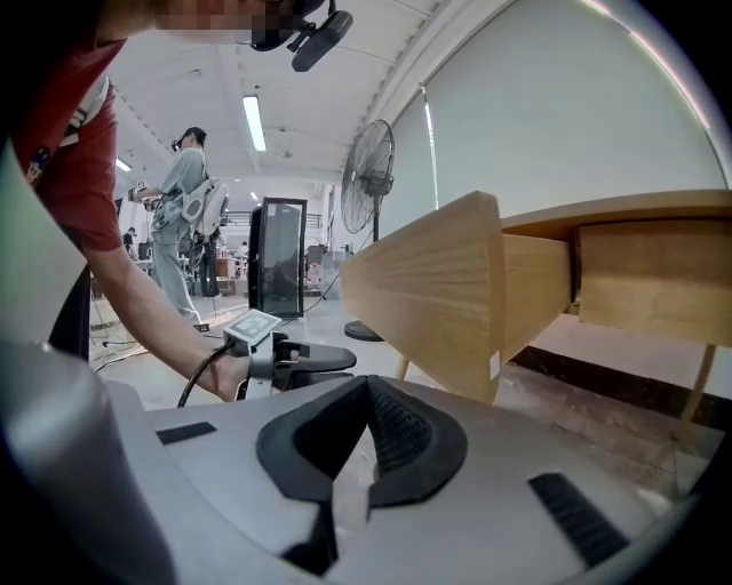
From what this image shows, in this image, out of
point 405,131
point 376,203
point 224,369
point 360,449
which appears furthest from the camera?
point 405,131

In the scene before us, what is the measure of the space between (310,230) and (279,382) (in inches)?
286.62

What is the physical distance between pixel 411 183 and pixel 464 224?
6.336ft

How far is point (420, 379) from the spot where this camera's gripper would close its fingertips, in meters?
0.575

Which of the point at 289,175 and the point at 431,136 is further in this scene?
the point at 289,175

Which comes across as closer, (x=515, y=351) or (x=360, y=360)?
(x=515, y=351)

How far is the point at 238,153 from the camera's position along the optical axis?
2.451m

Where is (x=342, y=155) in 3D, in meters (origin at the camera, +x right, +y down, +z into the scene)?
(-0.534, -2.776, 3.078)

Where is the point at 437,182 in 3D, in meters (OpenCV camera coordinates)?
(0.588, -0.903, 1.275)

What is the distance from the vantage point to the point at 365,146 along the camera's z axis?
3.389 feet

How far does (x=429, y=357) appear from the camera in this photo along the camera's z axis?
0.379 ft

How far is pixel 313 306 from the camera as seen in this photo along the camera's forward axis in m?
2.184

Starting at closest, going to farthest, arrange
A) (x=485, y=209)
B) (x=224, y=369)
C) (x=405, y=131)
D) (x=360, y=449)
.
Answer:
(x=485, y=209)
(x=224, y=369)
(x=360, y=449)
(x=405, y=131)

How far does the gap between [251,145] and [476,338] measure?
391.1cm

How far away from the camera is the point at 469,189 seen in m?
0.994

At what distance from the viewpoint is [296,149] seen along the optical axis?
8.918ft

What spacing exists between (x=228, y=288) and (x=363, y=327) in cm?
348.7

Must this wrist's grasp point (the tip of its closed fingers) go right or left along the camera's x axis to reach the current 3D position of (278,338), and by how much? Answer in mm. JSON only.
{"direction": "left", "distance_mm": 119}

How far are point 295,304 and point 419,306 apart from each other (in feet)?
4.898

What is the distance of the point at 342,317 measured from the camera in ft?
5.294

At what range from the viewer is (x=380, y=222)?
2351mm

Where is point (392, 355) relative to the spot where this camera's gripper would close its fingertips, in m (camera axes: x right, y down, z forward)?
(0.124, 0.267, 0.678)

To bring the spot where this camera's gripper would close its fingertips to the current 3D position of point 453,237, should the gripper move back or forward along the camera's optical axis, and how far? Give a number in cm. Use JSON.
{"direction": "back", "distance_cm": 2.4}

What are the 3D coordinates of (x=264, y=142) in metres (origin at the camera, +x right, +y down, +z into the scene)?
(-1.680, -2.385, 2.054)

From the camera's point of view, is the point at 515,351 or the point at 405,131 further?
the point at 405,131

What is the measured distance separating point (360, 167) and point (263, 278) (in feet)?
3.850

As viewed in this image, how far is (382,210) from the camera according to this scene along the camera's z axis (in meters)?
2.285
